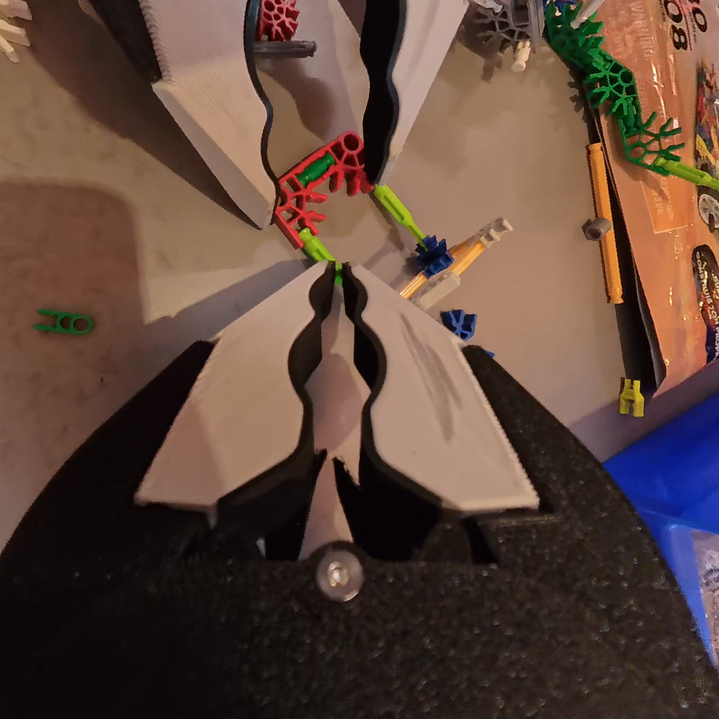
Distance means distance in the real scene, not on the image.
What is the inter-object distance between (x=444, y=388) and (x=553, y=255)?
16.1 cm

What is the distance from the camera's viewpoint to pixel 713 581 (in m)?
0.20

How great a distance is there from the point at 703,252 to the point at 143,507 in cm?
30.8

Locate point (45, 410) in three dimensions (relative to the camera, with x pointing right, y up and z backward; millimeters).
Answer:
(-94, -14, -122)

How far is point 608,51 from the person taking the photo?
0.669ft

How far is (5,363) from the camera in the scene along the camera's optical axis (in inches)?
4.58

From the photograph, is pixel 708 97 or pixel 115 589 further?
pixel 708 97

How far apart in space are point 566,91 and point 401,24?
0.16 metres

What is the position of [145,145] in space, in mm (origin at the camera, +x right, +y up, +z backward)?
(-71, 71, -125)

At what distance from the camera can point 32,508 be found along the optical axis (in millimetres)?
70

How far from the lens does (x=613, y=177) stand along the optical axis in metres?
0.21

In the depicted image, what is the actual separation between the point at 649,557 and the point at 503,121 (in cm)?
19.4

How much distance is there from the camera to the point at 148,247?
0.13 m

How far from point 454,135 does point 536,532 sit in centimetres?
17.2

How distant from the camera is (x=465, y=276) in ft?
0.61

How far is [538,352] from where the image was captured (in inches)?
8.33

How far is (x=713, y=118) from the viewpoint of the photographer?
10.05 inches

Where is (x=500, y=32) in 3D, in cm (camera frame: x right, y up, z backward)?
(6.0, 14.1, -16.3)

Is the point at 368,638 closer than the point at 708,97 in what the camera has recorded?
Yes
